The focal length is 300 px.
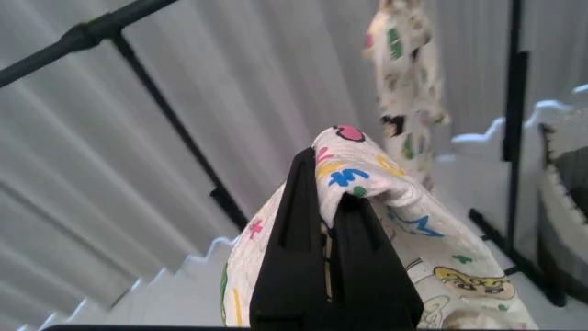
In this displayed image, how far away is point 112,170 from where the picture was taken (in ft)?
4.15

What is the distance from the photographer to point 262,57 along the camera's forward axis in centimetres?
114.1

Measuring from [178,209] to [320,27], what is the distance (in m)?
1.05

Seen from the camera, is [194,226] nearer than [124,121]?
No

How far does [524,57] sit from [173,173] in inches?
51.45

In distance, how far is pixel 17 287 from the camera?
1.52 meters

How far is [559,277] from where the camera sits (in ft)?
2.81

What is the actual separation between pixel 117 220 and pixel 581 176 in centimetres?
182.7

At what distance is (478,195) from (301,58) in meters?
0.93

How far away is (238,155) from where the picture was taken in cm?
136.9

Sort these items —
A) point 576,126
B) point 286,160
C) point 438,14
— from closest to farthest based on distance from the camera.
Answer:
point 576,126 < point 438,14 < point 286,160

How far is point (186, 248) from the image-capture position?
1590mm

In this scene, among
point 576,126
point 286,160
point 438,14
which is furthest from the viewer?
point 286,160

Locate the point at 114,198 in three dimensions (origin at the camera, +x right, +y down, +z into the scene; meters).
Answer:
(-0.809, 0.141, 1.343)

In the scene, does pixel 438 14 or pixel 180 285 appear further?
pixel 180 285

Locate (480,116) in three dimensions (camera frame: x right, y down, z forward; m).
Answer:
(0.898, -0.244, 1.420)

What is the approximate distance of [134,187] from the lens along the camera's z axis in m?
1.33

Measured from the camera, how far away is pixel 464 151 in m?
1.46

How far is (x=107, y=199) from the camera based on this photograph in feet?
4.39

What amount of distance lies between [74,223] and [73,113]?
0.57 m

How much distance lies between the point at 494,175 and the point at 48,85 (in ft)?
5.90

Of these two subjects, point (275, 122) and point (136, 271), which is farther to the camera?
point (136, 271)

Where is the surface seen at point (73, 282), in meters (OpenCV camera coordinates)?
(-1.140, 0.600, 1.530)
